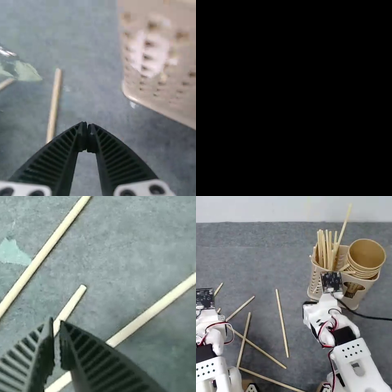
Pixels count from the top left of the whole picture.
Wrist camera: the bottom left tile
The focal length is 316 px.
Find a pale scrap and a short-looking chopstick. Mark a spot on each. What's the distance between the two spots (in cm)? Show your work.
Pale scrap: at (11, 254), depth ~ 22.1 cm
Short-looking chopstick: at (72, 300), depth ~ 20.1 cm
Difference across the image ~ 5.3 cm
Depth difference = 22.1 - 20.1 = 2.0 cm
Total distance = sqrt(difference across the image**2 + depth difference**2) = sqrt(5.3**2 + 2.0**2) = 5.7 cm
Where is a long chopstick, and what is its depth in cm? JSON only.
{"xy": [18, 289], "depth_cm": 20.9}
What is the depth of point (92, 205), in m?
0.226
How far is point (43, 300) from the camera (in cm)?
20.5
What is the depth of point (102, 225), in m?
0.219
